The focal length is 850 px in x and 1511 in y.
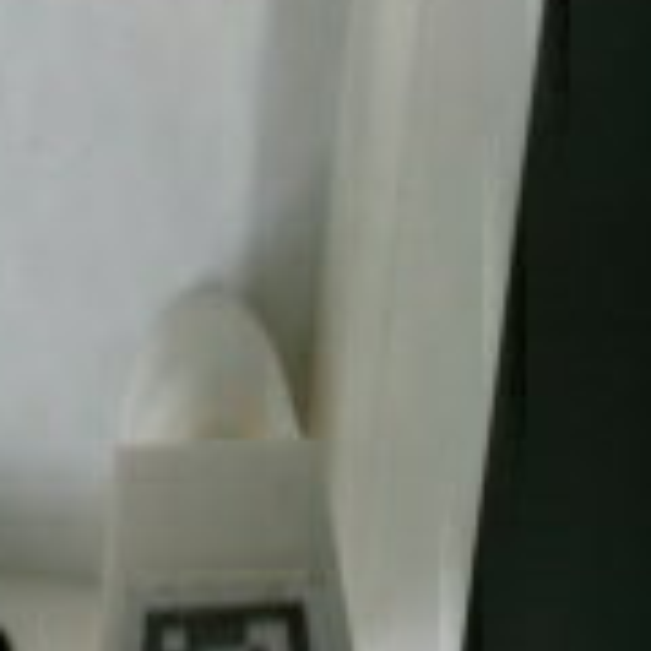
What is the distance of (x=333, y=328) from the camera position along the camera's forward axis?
6.04 inches

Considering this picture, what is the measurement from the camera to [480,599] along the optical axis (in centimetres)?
18.7

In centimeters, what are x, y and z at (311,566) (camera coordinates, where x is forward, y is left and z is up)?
(11.5, 0.2, -1.8)

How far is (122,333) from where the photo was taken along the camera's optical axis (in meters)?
0.161

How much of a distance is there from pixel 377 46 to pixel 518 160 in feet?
0.087

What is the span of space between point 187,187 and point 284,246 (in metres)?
0.020

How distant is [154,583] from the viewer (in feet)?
0.363

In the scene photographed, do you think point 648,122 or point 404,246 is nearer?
point 404,246

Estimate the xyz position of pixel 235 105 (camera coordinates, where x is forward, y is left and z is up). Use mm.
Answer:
(159, 17, 23)

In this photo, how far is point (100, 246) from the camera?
6.21 inches

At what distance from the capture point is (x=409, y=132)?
140mm

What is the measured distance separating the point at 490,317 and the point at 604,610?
0.223ft

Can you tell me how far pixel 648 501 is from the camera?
192 mm

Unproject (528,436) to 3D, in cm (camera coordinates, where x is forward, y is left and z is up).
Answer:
(18.4, -4.3, -1.3)

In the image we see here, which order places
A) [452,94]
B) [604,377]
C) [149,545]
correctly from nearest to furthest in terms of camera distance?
[149,545], [452,94], [604,377]

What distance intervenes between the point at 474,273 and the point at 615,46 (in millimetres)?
52

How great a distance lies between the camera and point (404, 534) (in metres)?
0.150

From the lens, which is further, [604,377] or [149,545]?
[604,377]

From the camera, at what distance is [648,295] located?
0.605 feet

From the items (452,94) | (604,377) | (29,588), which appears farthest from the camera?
(604,377)

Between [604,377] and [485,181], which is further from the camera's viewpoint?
[604,377]

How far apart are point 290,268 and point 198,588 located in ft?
0.200

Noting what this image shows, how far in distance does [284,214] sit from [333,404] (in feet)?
0.086
